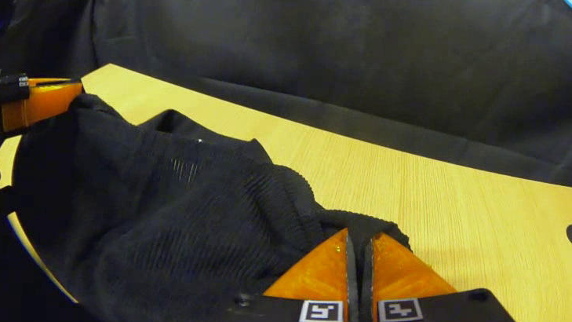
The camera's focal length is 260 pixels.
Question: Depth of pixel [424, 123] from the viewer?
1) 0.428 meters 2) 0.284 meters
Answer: 1) 0.428 meters

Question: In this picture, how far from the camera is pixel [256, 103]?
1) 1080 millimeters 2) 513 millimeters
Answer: 2) 513 millimeters

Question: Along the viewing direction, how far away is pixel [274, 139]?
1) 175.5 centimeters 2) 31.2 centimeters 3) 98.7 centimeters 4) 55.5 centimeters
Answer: 2) 31.2 centimeters

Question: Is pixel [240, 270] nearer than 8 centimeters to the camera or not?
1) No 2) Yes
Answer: 1) No

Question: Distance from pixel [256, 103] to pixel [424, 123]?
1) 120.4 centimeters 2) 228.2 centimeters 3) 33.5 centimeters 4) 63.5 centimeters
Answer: 3) 33.5 centimeters

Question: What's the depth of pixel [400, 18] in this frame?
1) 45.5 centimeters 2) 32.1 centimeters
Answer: 2) 32.1 centimeters

